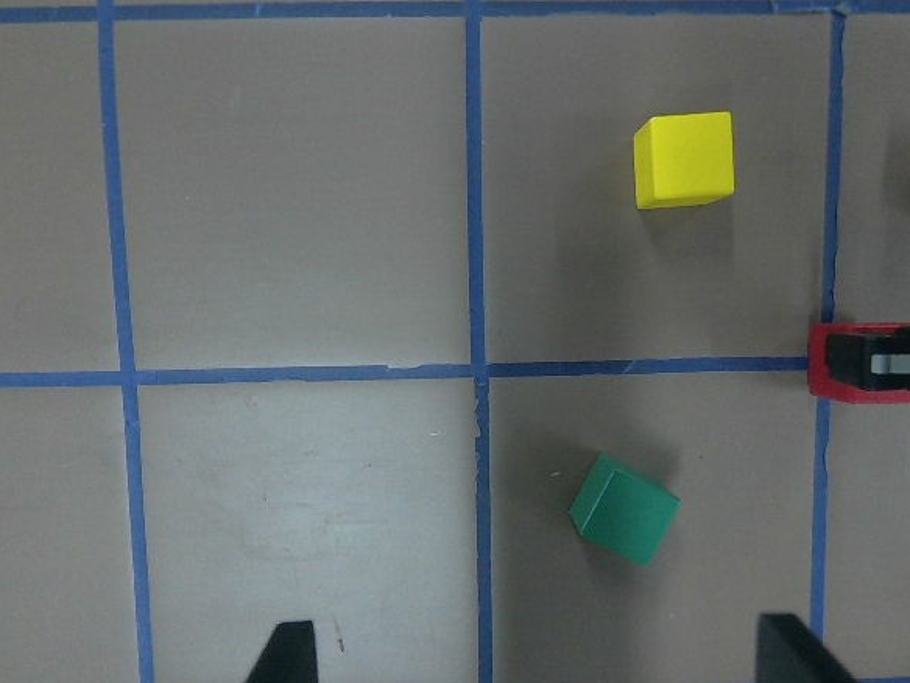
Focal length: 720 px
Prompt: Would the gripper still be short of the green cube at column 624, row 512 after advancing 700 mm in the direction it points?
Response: no

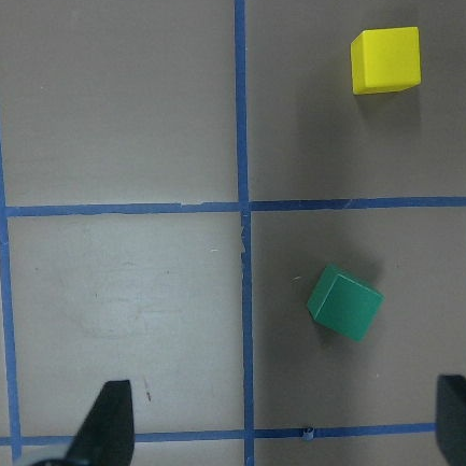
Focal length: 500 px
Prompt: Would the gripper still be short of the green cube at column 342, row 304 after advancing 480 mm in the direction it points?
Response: no

